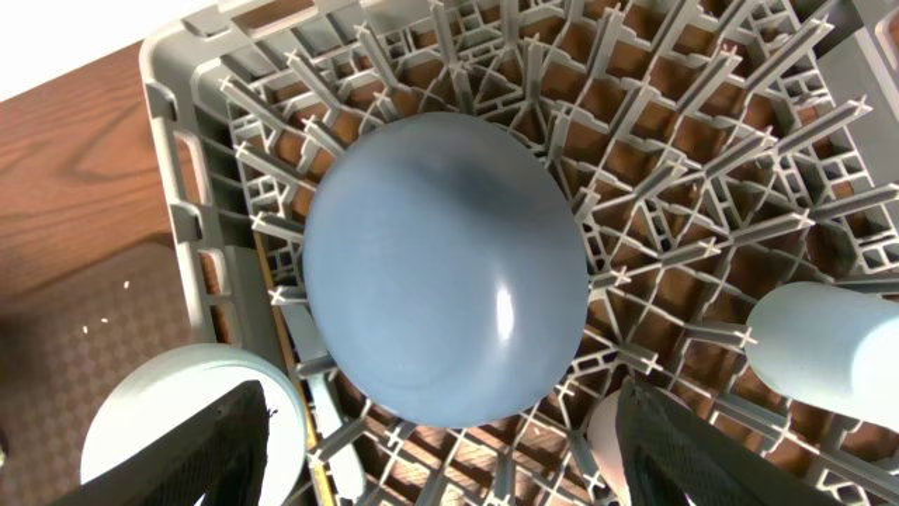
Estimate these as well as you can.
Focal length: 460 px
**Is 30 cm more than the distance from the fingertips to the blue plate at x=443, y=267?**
Yep.

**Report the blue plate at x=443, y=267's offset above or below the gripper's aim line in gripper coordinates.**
Down: 3.3 cm.

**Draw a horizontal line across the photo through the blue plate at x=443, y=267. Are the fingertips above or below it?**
Below.

